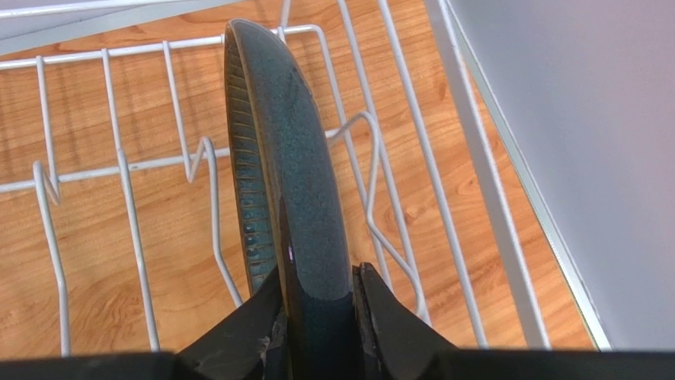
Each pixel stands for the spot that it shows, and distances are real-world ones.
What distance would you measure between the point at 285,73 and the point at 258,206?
108 mm

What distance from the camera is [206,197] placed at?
25.5 centimetres

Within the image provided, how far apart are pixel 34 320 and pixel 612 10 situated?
333 mm

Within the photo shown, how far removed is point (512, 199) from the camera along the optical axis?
0.996ft

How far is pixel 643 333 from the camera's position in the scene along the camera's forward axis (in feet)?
1.036

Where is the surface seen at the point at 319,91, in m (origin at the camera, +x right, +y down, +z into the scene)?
(-0.010, -0.057, 0.286)

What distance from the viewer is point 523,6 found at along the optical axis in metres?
0.326

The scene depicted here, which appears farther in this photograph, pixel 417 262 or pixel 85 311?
pixel 417 262

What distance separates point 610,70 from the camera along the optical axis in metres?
0.284

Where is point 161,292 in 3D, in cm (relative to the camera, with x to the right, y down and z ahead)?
(-8.7, 5.1, 23.8)

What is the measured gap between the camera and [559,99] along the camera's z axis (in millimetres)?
323

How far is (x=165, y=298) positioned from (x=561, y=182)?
26.8cm

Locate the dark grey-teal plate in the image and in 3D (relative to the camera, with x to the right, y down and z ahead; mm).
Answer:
[290, 207], at (-9, 4, 96)

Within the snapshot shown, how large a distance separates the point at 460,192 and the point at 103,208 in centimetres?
19.7

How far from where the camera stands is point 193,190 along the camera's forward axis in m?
0.254

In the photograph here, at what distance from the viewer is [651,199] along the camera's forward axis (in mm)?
285

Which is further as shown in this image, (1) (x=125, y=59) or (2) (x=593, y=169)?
(2) (x=593, y=169)
